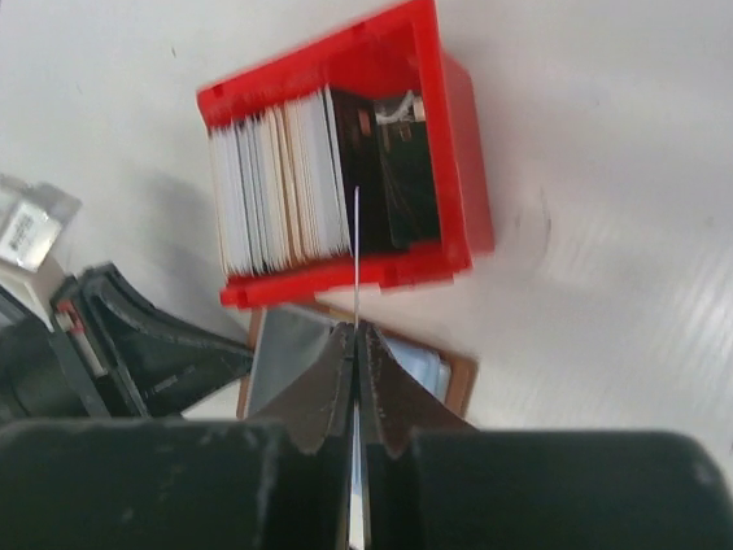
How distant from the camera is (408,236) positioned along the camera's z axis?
273mm

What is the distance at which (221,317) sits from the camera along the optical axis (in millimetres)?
382

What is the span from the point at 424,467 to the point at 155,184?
1.410 ft

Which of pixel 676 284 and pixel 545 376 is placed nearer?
pixel 676 284

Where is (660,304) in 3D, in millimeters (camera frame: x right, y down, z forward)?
(138, 14, 236)

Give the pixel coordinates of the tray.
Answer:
(462,175)

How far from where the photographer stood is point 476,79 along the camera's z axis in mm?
275

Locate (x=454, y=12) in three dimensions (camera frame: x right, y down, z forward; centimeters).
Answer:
(4.9, -14.5, 27.8)

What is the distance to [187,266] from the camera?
398mm

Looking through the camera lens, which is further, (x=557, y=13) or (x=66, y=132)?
(x=66, y=132)

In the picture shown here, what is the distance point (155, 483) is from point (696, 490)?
33mm

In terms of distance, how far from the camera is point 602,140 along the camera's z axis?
24.5 cm

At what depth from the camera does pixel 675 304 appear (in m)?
0.233

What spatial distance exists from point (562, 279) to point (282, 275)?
144 mm

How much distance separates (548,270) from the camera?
0.857ft

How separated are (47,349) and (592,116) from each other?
12.64 inches

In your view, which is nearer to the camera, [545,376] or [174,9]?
[545,376]

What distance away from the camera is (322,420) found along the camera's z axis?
0.255 feet
